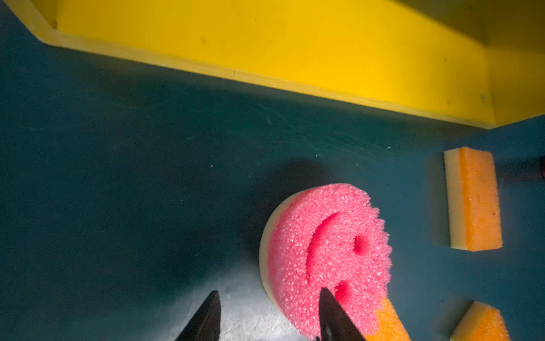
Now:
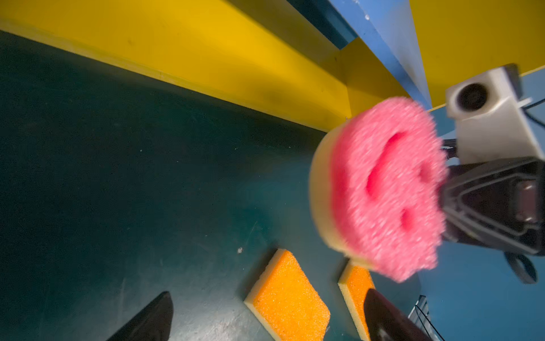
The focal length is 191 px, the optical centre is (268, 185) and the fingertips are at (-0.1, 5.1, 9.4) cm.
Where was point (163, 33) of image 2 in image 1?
[240, 22]
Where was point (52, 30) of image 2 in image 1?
[130, 43]
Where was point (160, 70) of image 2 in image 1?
[234, 68]
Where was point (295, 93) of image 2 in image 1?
[403, 70]
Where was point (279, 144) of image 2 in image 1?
[373, 144]
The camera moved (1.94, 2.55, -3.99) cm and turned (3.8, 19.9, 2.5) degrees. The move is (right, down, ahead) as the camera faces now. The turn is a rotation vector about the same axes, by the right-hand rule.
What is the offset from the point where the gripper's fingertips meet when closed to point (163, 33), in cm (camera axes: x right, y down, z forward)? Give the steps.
Match in image 1: (240, 22)
Lens distortion: small
Without the rotation = (240, 22) rotated by (-3.8, -19.9, -2.5) degrees = (162, 27)
Parallax in y = 27 - 33 = -6 px, too small to triangulate
Depth by eye ≈ 16.8 cm
Right of the camera ≈ -9.2 cm
Down from the camera ≈ -12.6 cm
Offset = (right, down, depth) - fingertips = (-9.2, -12.6, 16.8) - (-0.1, 5.1, 9.4) = (-9.1, -17.7, 7.4) cm
If I closed now, would that point be between the fingertips? no
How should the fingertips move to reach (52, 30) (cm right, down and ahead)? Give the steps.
Match in image 1: (130, 43)
Lens distortion: small
Without the rotation = (130, 43) rotated by (-3.8, -19.9, -2.5) degrees = (-7, 17)
Parallax in x = -7 - 52 = -59 px
Pixels from centre = -7 - 268 = -275 px
Depth = (focal length · move right - pixels from centre · move ahead) / parallax = (191 · 1.94 - (-275) · (-3.99)) / (-59) = (370.54 - 1097.25) / (-59) = -726.71 / (-59) = 12.3 cm
Right of the camera ≈ -13.9 cm
Down from the camera ≈ -9.4 cm
Offset = (right, down, depth) - fingertips = (-13.9, -9.4, 12.3) - (-0.1, 5.1, 9.4) = (-13.8, -14.5, 2.9) cm
If I closed now, would that point be between the fingertips? no
